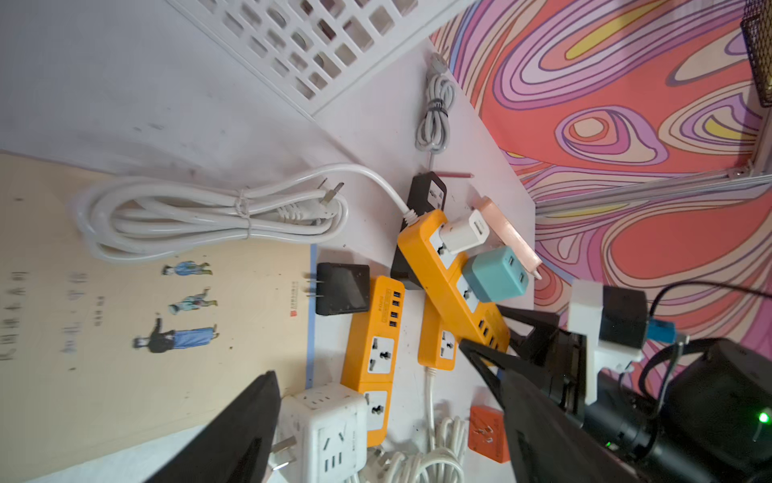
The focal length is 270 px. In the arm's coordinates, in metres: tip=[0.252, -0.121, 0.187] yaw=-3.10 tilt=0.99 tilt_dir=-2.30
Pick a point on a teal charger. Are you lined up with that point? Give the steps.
Teal charger: pixel (494, 272)
Spot straight below the gripper: (226, 334)
Offset right in the picture ≈ 0.179 m
Offset up in the picture ≈ 0.047 m
Picture right, in the arm's axes = (cos(yaw), sin(yaw)) = (cos(-3.10), sin(-3.10)) = (-0.999, -0.042)
Picture up, in the arm's axes = (-sin(yaw), cos(yaw)) = (0.042, -0.999)
Move = offset right × picture right + offset up × picture up = 0.179 × (-0.999, -0.042) + 0.047 × (0.042, -0.999) = (-0.177, -0.054) m
Goal = tip + move = (0.252, -0.121) + (-0.177, -0.054) = (0.075, -0.175) m
Length of the move = √((-0.177)² + (-0.054)²) = 0.185 m
Lined up (within 0.02 m)? 0.185 ≥ 0.02, so no
